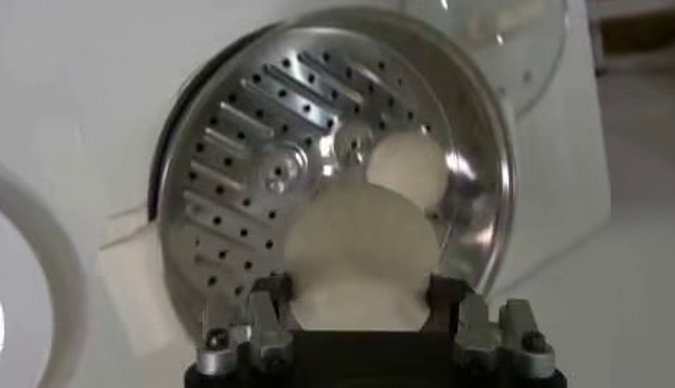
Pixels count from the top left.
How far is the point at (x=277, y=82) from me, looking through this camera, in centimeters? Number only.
38.2

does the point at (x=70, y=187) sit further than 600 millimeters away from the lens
No.

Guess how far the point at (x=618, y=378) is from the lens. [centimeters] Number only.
53.6

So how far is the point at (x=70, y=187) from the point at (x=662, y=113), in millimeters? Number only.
1302

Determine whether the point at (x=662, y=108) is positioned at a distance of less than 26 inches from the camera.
No.

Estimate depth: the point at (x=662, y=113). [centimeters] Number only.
117.6

